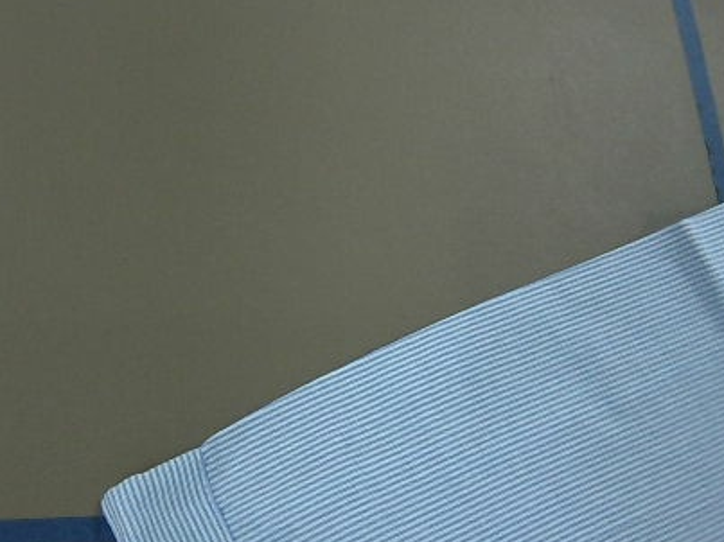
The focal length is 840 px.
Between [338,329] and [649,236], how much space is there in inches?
5.97

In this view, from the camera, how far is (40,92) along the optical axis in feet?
1.17

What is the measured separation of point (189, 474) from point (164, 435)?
0.062ft

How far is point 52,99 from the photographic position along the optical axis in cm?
35.7

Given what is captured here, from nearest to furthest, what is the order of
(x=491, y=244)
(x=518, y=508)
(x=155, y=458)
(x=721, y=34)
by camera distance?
1. (x=155, y=458)
2. (x=518, y=508)
3. (x=491, y=244)
4. (x=721, y=34)

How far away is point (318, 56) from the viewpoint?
391 millimetres

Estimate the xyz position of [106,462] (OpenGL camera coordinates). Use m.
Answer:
(-0.097, -0.073, -0.312)

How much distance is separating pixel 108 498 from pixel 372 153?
185 mm

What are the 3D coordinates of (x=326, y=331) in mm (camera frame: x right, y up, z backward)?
(-15, -25, -347)

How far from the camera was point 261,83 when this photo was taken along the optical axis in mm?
380

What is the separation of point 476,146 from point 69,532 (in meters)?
0.24

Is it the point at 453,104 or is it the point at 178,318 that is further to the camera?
the point at 453,104

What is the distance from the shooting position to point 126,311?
33.3 centimetres

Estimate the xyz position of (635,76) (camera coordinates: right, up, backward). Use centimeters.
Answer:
(13.4, 9.6, -42.2)

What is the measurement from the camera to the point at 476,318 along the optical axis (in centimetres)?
36.0

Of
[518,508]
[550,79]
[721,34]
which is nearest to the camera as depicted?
[518,508]

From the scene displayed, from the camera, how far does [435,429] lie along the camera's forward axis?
0.34 meters

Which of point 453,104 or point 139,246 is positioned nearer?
point 139,246

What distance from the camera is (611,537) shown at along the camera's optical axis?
33.9cm

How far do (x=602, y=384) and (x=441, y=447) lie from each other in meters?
0.08

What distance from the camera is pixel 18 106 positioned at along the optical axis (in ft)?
1.16

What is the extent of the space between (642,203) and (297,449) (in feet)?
0.65

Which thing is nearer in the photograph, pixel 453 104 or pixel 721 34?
pixel 453 104
